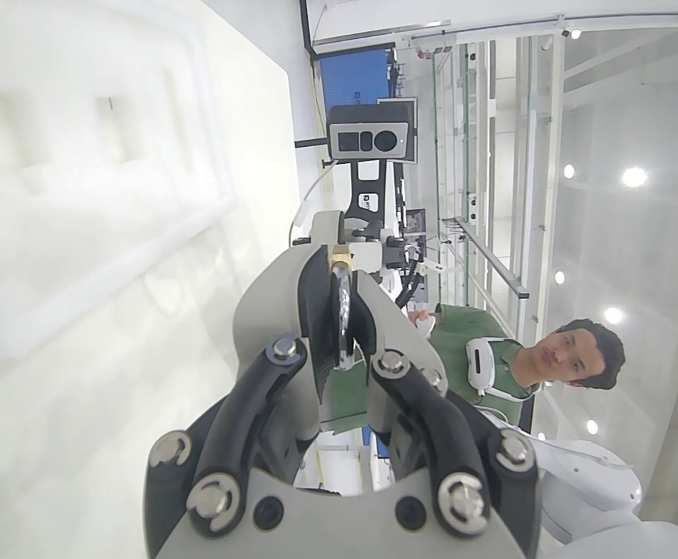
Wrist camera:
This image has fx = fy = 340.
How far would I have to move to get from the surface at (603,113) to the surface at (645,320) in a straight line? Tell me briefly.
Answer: approx 2.28 m
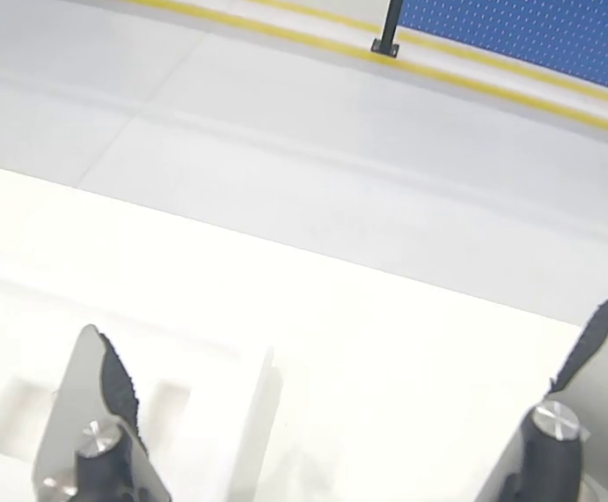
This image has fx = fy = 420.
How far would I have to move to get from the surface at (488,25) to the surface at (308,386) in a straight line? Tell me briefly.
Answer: approx 2.14 m
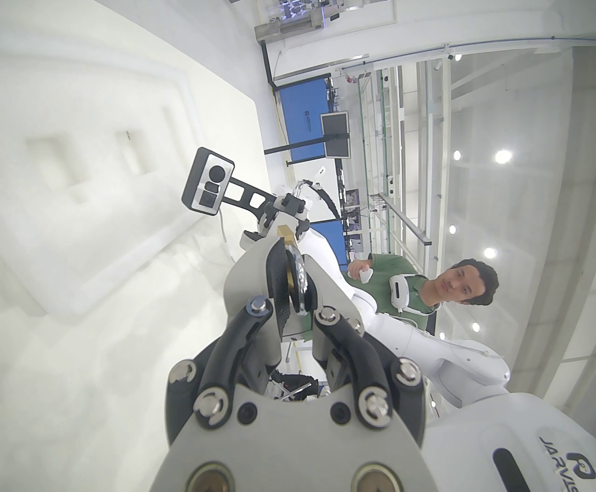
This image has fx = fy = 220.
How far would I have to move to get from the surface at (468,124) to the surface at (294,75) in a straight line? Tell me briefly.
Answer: approx 2.99 m
